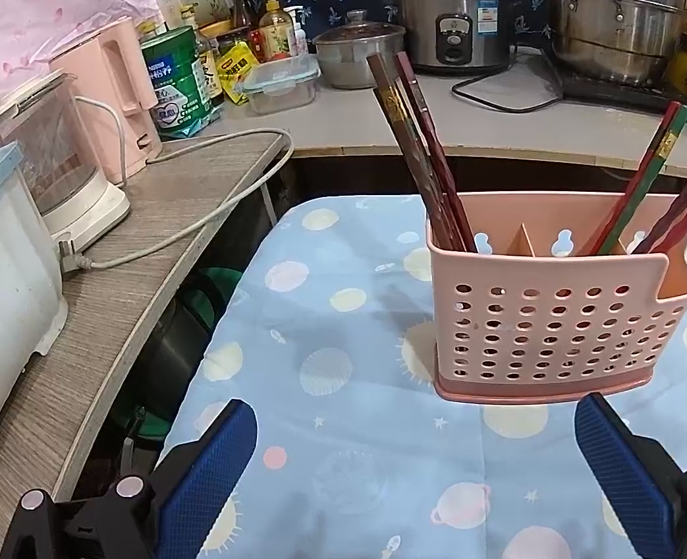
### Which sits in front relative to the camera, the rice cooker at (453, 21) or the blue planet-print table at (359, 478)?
The blue planet-print table.

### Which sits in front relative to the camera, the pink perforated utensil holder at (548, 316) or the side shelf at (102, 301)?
The pink perforated utensil holder.

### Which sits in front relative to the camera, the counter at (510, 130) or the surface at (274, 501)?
The surface at (274, 501).

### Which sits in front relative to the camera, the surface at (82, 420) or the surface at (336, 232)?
The surface at (82, 420).

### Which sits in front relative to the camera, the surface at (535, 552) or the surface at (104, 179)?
The surface at (535, 552).

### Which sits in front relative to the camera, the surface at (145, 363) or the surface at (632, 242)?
The surface at (632, 242).

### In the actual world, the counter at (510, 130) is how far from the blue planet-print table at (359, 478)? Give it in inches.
19.9 inches.

